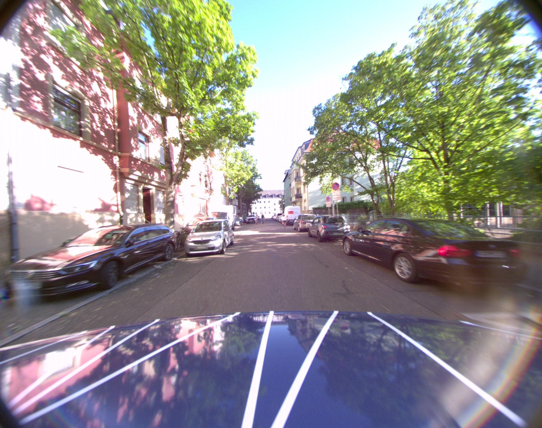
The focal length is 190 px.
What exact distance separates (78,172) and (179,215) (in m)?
9.23

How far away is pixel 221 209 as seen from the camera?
19532mm

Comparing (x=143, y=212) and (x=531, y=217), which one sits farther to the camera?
(x=143, y=212)

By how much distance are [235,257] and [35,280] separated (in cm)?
524

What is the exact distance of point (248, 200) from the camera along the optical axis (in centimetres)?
5525

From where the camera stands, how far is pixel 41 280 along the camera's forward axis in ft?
12.2

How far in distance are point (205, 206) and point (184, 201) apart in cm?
649

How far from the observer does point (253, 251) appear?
351 inches

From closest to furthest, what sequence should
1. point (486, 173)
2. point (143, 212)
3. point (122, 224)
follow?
point (486, 173) → point (122, 224) → point (143, 212)

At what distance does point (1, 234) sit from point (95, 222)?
10.1ft

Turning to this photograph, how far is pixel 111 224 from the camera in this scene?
948 centimetres

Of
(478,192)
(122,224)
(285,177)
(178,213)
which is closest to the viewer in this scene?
(478,192)

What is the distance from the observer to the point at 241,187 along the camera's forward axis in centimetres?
3962

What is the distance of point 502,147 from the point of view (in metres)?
7.44

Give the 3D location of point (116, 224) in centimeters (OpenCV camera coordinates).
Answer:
(-797, 41, 973)

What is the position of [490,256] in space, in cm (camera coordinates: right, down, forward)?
(369, 69, 321)

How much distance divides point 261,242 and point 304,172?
6.70 metres

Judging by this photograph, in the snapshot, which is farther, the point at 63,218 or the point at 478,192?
the point at 63,218

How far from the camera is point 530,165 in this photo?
4.46 meters

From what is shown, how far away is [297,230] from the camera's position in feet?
61.7

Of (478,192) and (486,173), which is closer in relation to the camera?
(486,173)

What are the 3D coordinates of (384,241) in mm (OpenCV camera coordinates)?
(2895, 645, 4886)

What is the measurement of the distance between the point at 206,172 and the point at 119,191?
13992 millimetres
